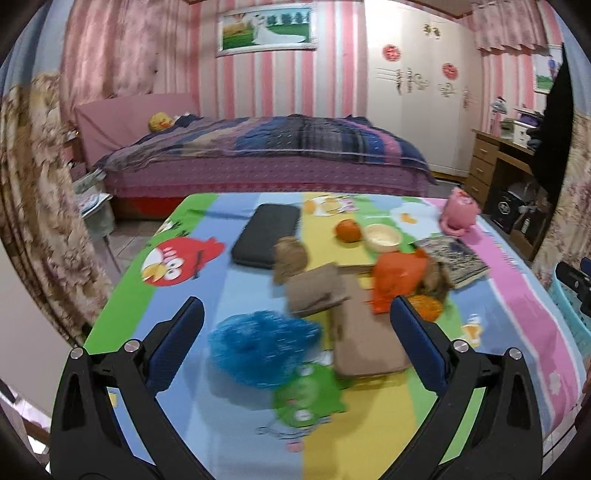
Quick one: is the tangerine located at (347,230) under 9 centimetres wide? Yes
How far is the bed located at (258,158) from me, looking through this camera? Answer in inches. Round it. 42 inches
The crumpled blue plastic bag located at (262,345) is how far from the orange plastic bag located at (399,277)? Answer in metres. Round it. 0.16 metres
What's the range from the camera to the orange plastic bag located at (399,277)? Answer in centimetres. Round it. 22 centimetres
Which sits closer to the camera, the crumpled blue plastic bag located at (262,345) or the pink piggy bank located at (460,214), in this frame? The crumpled blue plastic bag
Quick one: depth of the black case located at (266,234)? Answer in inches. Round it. 13 inches
